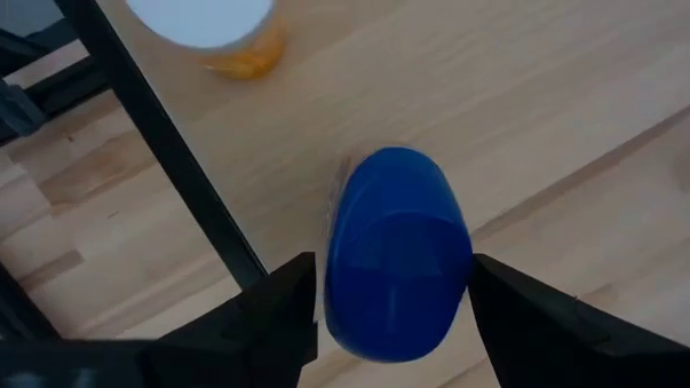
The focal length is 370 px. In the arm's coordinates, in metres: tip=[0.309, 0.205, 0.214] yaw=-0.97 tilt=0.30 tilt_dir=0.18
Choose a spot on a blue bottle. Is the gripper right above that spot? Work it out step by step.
Blue bottle: at (397, 252)
Spot straight below the gripper: (399, 273)
Error right in the picture ≈ -0.002 m
Error up in the picture ≈ 0.009 m
Picture right, in the arm's axes = (cos(yaw), sin(yaw)) = (cos(-0.97), sin(-0.97)) = (0.565, -0.825)
Picture up, in the arm's axes = (-sin(yaw), cos(yaw)) = (0.825, 0.565)
Move = error right · picture right + error up · picture up = -0.002 · (0.565, -0.825) + 0.009 · (0.825, 0.565) = (0.006, 0.007) m
New position = tip + move = (0.309, 0.205) + (0.006, 0.007) = (0.315, 0.212) m
Length of the move = √(0.006² + 0.007²) = 0.009 m
Lined up (within 0.02 m)? 0.009 < 0.02, so yes
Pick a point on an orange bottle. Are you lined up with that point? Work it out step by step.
Orange bottle: at (231, 32)
Spot straight below the gripper: (399, 273)
Error right in the picture ≈ -0.047 m
Error up in the picture ≈ 0.068 m
Picture right, in the arm's axes = (cos(yaw), sin(yaw)) = (cos(-0.97), sin(-0.97)) = (0.565, -0.825)
Picture up, in the arm's axes = (-sin(yaw), cos(yaw)) = (0.825, 0.565)
Move = error right · picture right + error up · picture up = -0.047 · (0.565, -0.825) + 0.068 · (0.825, 0.565) = (0.030, 0.077) m
New position = tip + move = (0.309, 0.205) + (0.030, 0.077) = (0.339, 0.282) m
Length of the move = √(0.030² + 0.077²) = 0.083 m
Lined up (within 0.02 m)? 0.083 ≥ 0.02, so no
